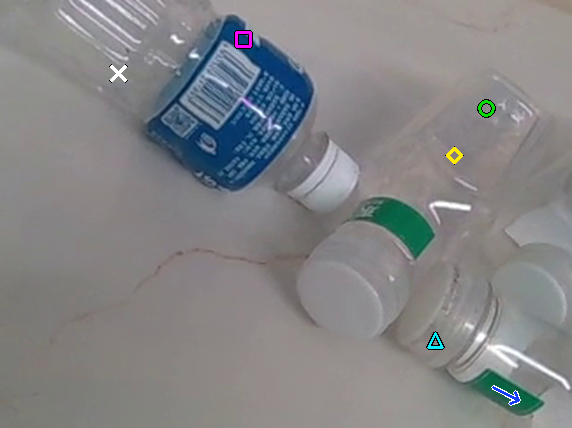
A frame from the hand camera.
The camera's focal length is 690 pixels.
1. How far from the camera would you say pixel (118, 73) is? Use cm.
25.7 cm
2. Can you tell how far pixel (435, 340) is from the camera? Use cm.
26.0 cm
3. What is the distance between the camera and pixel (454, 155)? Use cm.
29.6 cm
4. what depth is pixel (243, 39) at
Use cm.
26.4 cm
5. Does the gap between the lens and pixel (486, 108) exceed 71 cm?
no
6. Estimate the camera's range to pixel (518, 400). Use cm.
26.6 cm
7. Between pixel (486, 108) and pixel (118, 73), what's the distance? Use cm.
16.8 cm
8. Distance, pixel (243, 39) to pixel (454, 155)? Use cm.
10.2 cm
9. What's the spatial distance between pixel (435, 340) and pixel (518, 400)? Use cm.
4.1 cm
